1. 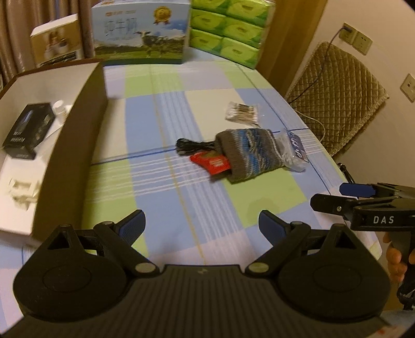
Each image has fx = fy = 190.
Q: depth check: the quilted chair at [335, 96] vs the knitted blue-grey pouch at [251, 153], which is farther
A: quilted chair
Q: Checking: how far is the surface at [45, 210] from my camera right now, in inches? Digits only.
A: 5.5
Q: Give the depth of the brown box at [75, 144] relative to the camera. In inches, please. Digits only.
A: 8.8
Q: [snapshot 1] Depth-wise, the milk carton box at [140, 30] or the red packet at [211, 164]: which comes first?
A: red packet
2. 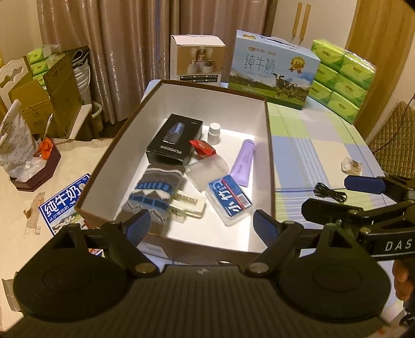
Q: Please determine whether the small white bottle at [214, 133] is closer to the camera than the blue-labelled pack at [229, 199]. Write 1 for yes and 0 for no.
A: 0
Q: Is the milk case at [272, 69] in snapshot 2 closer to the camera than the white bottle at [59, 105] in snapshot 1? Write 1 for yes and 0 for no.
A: 0
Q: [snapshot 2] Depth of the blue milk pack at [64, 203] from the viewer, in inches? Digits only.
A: 18.6
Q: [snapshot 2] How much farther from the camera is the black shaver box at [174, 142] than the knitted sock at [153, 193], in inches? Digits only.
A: 3.1
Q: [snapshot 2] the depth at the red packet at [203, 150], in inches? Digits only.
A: 14.5
